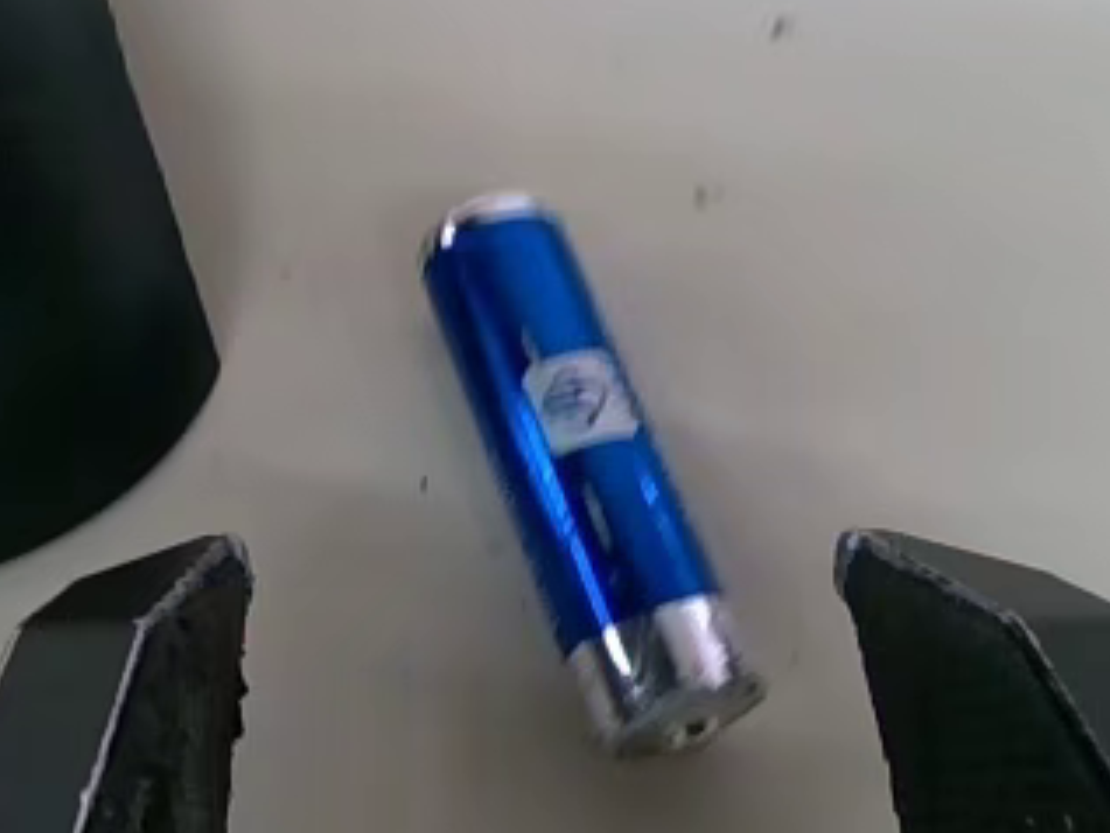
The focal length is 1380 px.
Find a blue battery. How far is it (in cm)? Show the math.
Location: (583, 481)
Endpoints: (472, 205), (690, 744)
Size in pixels = √((690 − 472)² + (744 − 205)²) = 581 px
Physical size ≈ 5.1 cm
Depth = focal length × physical size / size in pixels = 1380 × 5.1 / 581 = 12.1 cm
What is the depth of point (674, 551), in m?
0.108
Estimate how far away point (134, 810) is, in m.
0.068
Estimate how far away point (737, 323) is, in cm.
12.4
